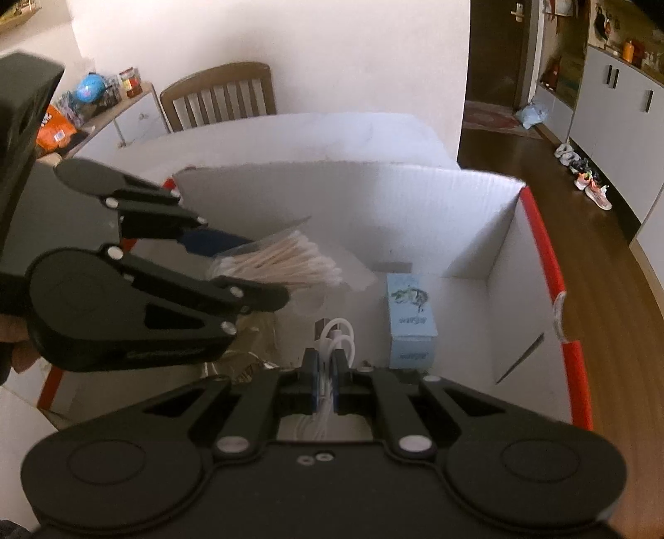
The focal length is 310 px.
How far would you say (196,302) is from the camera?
10.5 centimetres

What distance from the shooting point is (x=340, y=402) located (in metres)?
0.090

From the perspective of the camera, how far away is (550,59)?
1.700 metres

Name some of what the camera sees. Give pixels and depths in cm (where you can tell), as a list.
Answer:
- crumpled gold-brown wrapper (245, 353)
- coiled white cable (338, 336)
- wooden chair (219, 95): 97.0 cm
- snack-covered sideboard (79, 120)
- box floor (452, 314): 23.0 cm

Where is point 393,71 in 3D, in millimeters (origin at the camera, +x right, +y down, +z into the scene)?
(220, -772, 926)

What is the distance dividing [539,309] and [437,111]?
118.4 centimetres

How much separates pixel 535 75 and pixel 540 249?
3.210 m

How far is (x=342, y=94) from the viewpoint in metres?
1.014

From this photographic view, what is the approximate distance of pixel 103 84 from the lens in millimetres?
835

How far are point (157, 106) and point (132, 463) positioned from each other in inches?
56.47

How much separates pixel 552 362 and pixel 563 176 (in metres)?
2.482

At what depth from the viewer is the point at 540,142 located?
2107 mm

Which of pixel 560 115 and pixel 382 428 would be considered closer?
pixel 382 428

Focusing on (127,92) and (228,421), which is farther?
(127,92)

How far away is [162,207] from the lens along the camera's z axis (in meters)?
0.123

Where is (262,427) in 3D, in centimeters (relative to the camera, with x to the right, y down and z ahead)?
(-1.6, 3.3, 6.1)

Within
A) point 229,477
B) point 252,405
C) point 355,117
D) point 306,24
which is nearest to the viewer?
point 229,477

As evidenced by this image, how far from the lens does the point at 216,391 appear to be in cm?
7.4
